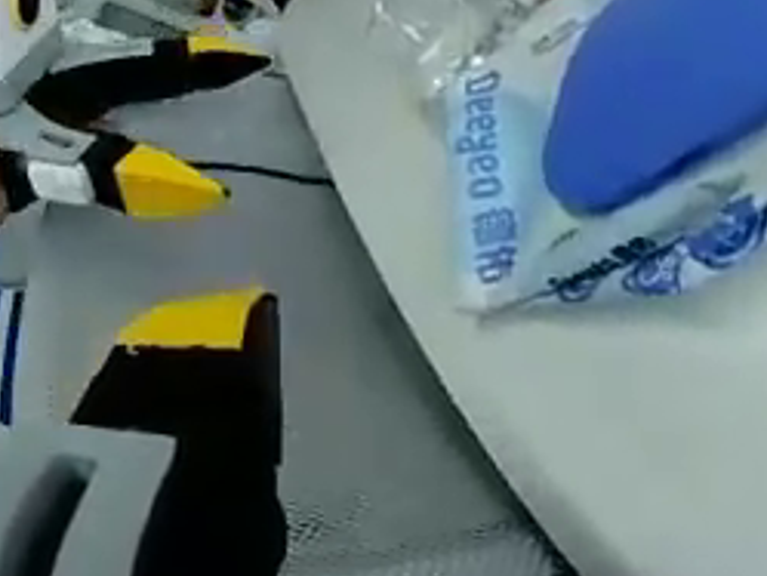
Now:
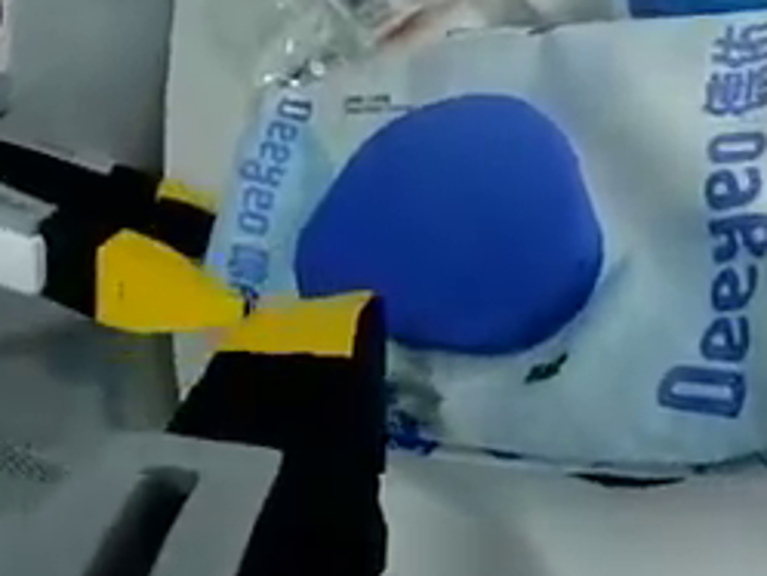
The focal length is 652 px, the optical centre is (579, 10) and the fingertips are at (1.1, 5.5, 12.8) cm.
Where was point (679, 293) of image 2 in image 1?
out of view
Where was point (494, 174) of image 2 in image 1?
out of view
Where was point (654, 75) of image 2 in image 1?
out of view
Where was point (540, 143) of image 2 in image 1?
out of view
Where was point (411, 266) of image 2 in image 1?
[669, 106]
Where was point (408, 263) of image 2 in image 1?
[665, 107]
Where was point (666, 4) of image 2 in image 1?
out of view
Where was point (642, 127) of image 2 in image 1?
out of view
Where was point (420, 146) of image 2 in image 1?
[625, 23]
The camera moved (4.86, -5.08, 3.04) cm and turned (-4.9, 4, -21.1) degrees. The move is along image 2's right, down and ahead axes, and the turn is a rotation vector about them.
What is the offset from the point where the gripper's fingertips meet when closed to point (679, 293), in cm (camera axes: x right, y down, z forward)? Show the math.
Same point in image 1: out of view, so can't triangulate
Depth: about 11.2 cm
Right of the camera: about 1.9 cm
Down from the camera: about 5.3 cm
Offset = (right, down, depth) - fingertips = (1.9, 5.3, 11.2) - (1.1, 5.5, 12.8) = (0.8, -0.2, -1.6) cm
Between the fingers? yes
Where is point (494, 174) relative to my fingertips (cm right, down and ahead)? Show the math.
Same point in image 1: out of view, so can't triangulate
Depth: about 15.9 cm
Right of the camera = (x - centre x) * depth / focal length = (494 - 579) * 15.9 / 652 = -2.1 cm
Down from the camera = (y - centre y) * depth / focal length = (174 - 10) * 15.9 / 652 = 4.0 cm
Offset = (right, down, depth) - fingertips = (-2.1, 4.0, 15.9) - (1.1, 5.5, 12.8) = (-3.2, -1.5, 3.1) cm
Between the fingers? no
